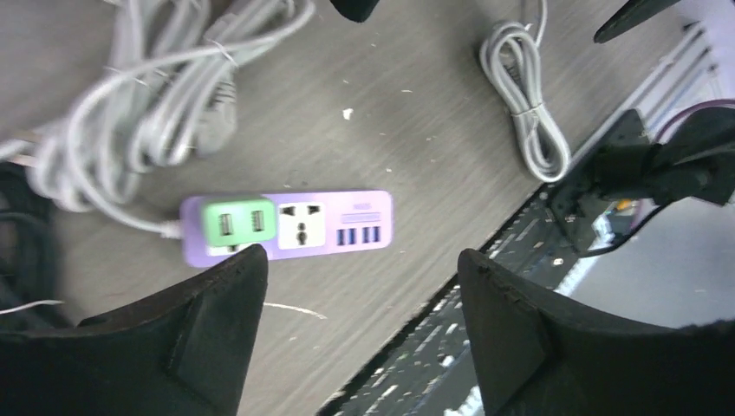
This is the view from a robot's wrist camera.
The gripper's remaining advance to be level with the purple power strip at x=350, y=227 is 0.10 metres.
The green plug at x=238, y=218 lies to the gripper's left.
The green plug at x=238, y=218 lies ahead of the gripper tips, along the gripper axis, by 0.05 metres.
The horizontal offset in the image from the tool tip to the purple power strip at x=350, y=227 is 0.01 metres to the left.
